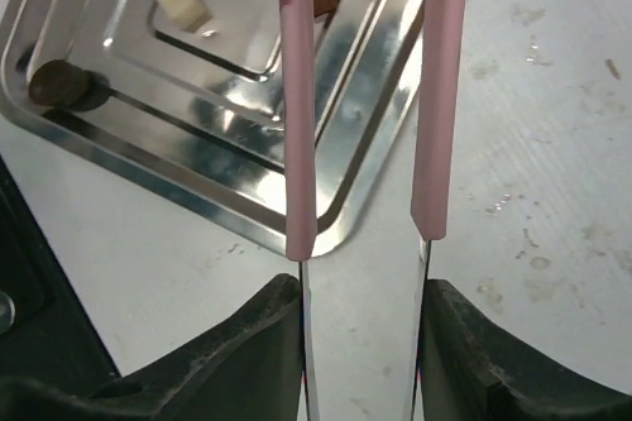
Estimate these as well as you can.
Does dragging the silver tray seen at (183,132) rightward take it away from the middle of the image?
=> no
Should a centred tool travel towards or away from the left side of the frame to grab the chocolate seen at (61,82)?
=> towards
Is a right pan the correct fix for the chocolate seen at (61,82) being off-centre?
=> no
